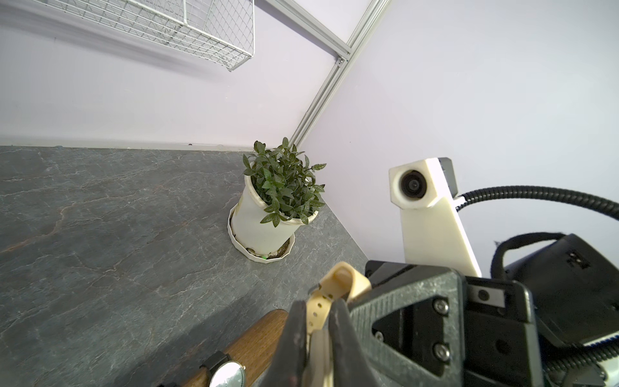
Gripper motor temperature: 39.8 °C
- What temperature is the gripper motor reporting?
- The gripper motor is reporting 39.8 °C.
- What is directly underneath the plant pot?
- A white saucer
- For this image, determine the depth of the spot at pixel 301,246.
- approximately 0.572 meters
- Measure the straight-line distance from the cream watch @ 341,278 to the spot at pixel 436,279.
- approximately 0.044 meters
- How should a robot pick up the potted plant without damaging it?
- Grip the pot firmly by its sides and keep it upright, without squeezing the leaves.
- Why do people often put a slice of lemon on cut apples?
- The lemon juice slows the apples from turning brown.
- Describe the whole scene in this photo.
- A robot gripper reaches in over a dark grey, marble-patterned surface, with a cream strap with holes at its fingertips. A green leafy plant in a white pot stands near the corner, and a white wire basket hangs on the pale wall. A round watch-like object and a brown wooden piece are partly visible at the bottom.
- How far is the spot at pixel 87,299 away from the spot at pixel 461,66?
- approximately 0.871 meters
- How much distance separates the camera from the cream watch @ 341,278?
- approximately 0.107 meters
